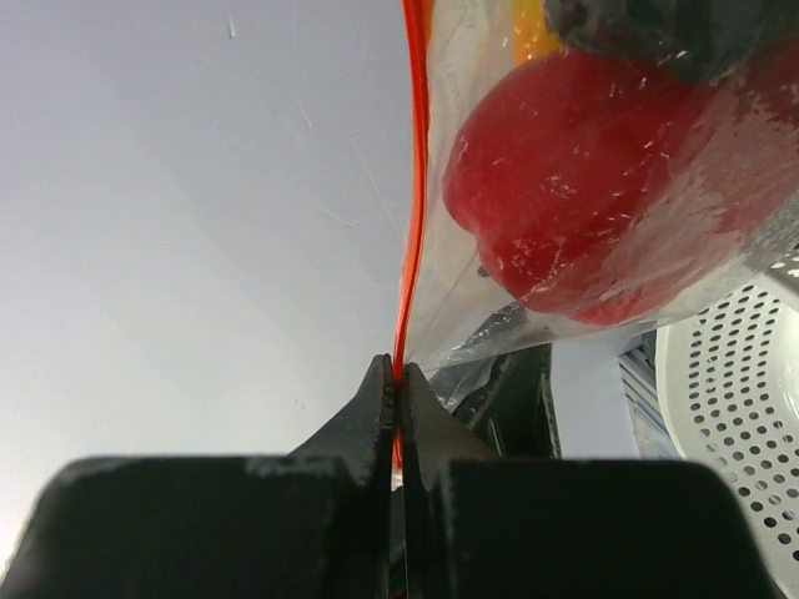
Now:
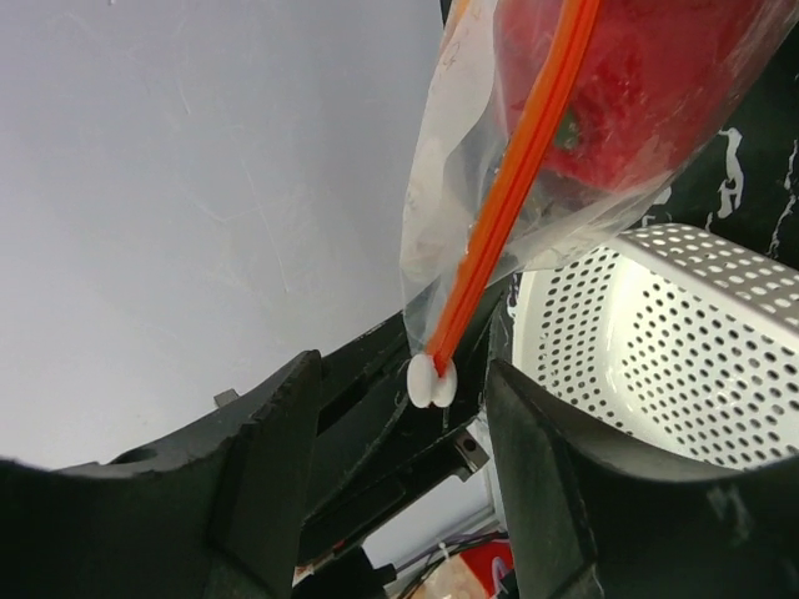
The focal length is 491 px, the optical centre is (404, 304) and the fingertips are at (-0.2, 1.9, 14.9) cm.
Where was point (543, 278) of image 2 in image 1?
[684, 324]
